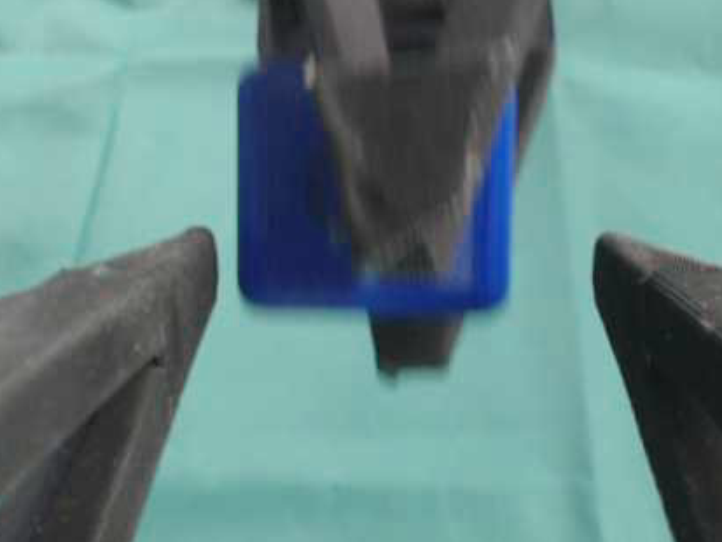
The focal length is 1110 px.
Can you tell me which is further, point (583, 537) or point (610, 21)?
point (610, 21)

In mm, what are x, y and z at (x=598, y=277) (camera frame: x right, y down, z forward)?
(35, 1, 165)

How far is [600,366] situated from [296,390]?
0.135m

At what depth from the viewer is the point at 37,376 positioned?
0.103m

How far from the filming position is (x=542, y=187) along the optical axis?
563mm

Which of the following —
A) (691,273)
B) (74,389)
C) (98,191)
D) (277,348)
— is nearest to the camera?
(74,389)

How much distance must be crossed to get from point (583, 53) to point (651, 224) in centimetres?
12.8

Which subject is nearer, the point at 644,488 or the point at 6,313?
the point at 6,313

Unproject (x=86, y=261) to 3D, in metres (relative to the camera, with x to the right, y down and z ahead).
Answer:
(-0.131, -0.005, 0.534)

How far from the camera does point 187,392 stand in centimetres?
48.9

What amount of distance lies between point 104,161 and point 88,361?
476mm

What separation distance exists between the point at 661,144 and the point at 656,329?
0.468 metres

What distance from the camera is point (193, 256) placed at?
5.98 inches

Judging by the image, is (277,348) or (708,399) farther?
(277,348)

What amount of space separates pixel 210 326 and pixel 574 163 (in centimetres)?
20.6

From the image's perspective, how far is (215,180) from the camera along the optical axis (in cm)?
56.6

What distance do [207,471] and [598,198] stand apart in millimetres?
238

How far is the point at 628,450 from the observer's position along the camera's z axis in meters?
0.470

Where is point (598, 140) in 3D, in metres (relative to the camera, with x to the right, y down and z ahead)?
(0.126, -0.069, 0.584)

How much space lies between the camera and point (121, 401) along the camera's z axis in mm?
140

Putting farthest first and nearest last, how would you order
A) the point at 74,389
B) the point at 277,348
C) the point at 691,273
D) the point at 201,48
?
1. the point at 201,48
2. the point at 277,348
3. the point at 691,273
4. the point at 74,389

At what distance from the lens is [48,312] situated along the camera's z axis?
0.395 ft

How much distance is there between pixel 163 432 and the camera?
14.7cm
